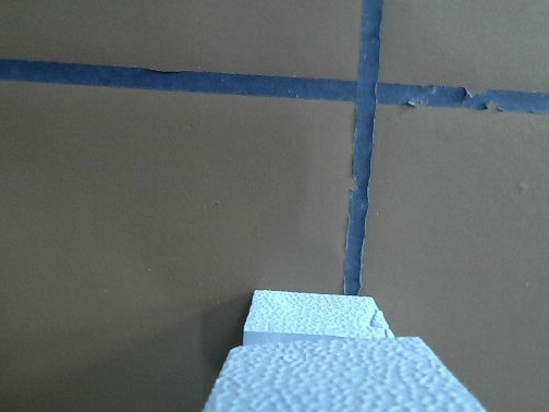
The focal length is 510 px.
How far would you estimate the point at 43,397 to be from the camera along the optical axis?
10.21 inches

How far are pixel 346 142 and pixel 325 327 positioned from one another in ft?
0.300

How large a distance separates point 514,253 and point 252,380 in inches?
6.98

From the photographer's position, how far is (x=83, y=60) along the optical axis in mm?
244

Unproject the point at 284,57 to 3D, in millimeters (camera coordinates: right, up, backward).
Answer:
(5, 70, -241)

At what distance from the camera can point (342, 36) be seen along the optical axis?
24.0cm

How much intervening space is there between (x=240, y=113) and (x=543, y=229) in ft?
0.524

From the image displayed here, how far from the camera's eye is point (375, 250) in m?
0.249

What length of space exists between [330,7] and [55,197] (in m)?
0.159

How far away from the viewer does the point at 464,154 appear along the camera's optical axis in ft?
0.799

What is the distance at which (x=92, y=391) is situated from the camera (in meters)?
0.258

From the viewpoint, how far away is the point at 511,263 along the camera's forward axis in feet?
0.813

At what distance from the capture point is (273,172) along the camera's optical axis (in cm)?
24.6

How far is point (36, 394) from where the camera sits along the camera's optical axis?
259 millimetres

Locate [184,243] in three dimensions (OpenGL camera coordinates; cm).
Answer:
(-4.4, -1.9, -25.1)

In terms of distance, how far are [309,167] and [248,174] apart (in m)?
0.030

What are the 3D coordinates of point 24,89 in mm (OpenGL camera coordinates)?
(-117, 54, -246)

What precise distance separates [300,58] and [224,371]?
0.160m
